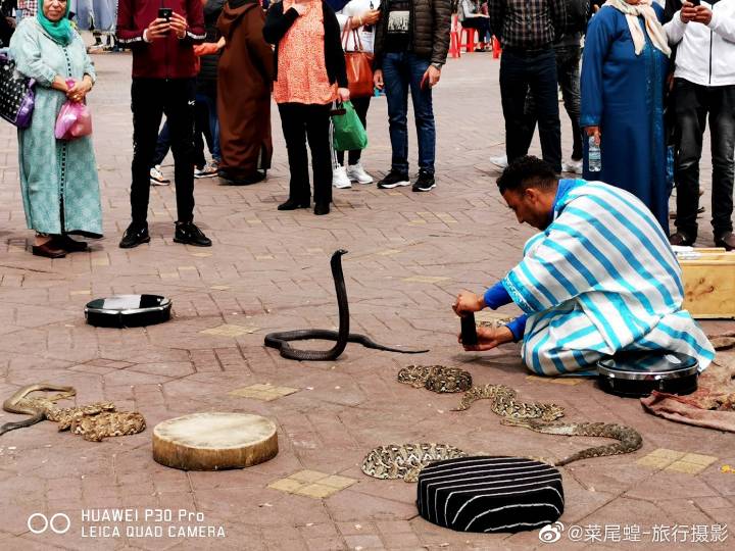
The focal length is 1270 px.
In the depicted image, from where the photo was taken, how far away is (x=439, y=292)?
766 centimetres

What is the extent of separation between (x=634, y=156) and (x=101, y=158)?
682 cm

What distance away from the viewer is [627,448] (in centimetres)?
484

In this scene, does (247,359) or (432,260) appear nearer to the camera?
(247,359)

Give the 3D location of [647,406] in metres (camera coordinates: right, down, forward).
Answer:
(1.18, 0.55, 5.35)

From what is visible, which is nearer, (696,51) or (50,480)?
(50,480)

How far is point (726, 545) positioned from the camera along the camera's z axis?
155 inches

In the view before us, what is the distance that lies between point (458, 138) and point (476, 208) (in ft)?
14.1

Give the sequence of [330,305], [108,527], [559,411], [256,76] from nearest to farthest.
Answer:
[108,527]
[559,411]
[330,305]
[256,76]

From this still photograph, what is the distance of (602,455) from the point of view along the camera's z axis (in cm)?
480

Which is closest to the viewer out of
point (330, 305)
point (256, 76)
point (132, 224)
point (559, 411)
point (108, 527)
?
point (108, 527)

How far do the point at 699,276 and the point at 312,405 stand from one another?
2511 mm

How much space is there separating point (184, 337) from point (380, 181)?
5157mm

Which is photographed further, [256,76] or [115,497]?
[256,76]

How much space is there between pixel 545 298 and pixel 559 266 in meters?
0.16

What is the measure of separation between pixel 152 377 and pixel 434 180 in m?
5.89

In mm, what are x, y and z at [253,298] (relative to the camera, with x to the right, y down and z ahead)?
(-676, 136, 7551)

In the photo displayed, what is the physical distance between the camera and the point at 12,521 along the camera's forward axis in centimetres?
418

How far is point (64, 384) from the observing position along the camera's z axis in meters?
5.84

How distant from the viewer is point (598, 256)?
18.7 feet

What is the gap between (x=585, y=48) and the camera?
323 inches

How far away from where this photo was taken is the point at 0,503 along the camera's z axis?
171 inches

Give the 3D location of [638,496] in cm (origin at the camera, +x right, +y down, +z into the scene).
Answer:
(93, 76, 438)
